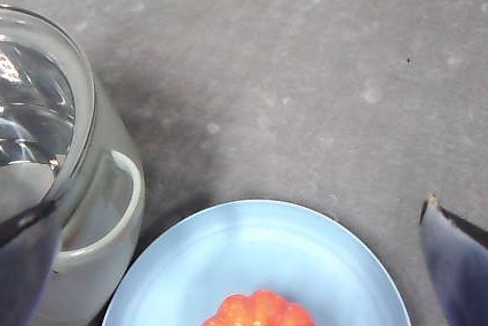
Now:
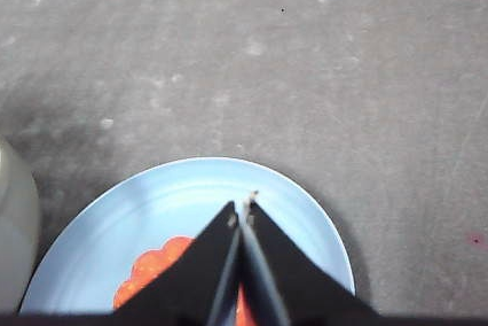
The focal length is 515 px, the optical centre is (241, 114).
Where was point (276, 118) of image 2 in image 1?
[375, 180]
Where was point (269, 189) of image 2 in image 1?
[353, 258]
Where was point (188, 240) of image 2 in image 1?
[275, 300]
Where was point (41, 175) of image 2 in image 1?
[147, 163]
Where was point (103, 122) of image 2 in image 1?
[210, 126]
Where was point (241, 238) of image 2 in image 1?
on the gripper
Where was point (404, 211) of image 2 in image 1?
hidden
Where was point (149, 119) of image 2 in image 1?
[253, 138]
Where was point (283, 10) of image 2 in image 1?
[409, 61]
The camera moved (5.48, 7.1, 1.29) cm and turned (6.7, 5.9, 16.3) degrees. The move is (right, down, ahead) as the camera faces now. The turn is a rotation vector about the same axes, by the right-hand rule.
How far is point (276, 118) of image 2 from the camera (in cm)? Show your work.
In image 1: (375, 180)
Lens distortion: small
With the camera's turn undone = (375, 180) rotated by (-6.7, -5.9, -16.3) degrees = (344, 206)
Disparity in y = 206 - 118 = 88 px
Pixels from centre = 206 - 114 = 92 px
Depth = (focal length * move down - pixels from centre * move ahead) / disparity = (515 * 7.1 - 92 * 1.29) / 88 = (3656.5 - 118.68) / 88 = 3537.82 / 88 = 40.2 cm
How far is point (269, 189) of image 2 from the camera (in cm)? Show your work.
In image 1: (353, 258)
Lens distortion: small
With the camera's turn undone = (353, 258) rotated by (-6.7, -5.9, -16.3) degrees = (347, 290)
Disparity in y = 290 - 189 = 101 px
Pixels from centre = 290 - 114 = 176 px
Depth = (focal length * move down - pixels from centre * move ahead) / disparity = (515 * 7.1 - 176 * 1.29) / 101 = (3656.5 - 227.04) / 101 = 3429.46 / 101 = 34.0 cm
